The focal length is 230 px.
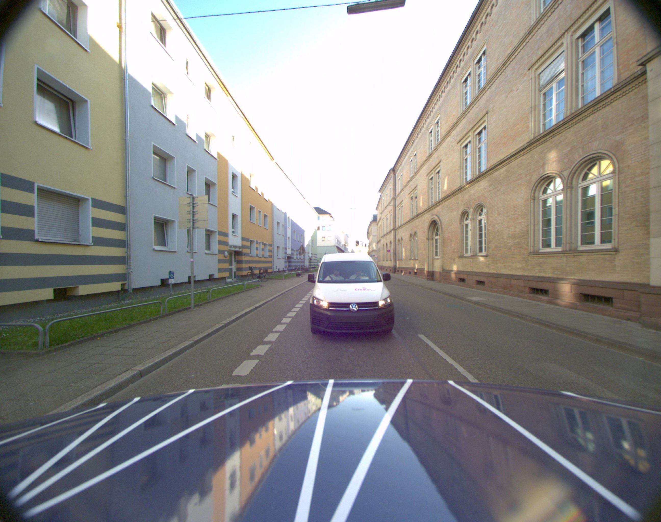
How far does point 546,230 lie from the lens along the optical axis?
8557 millimetres

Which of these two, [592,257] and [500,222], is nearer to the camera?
[592,257]

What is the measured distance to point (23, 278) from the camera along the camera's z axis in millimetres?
5246

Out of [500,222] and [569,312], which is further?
[500,222]

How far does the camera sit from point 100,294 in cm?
696

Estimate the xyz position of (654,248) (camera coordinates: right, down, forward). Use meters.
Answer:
(6.90, -0.32, 4.96)

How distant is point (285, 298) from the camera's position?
1082 cm

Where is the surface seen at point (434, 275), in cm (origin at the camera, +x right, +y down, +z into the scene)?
(846, 95, 1917)

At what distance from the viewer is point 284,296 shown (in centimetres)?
1156

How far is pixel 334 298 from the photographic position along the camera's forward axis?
4669 millimetres

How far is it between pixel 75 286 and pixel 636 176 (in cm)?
1456

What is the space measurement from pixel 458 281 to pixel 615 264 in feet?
26.8

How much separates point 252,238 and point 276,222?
677 cm

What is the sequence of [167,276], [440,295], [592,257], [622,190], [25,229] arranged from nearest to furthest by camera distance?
1. [25,229]
2. [622,190]
3. [592,257]
4. [167,276]
5. [440,295]

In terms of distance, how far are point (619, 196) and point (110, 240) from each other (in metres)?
14.4

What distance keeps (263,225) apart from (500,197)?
17613mm

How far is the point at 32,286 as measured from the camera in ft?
17.6

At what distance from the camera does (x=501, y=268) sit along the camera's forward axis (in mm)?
10357

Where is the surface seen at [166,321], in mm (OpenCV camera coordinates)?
(-4412, 1551, 6191)

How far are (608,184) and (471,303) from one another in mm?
5194

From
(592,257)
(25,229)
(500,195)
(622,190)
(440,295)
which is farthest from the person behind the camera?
(440,295)

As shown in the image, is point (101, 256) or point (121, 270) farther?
point (121, 270)

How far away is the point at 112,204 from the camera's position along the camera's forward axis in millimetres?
7382
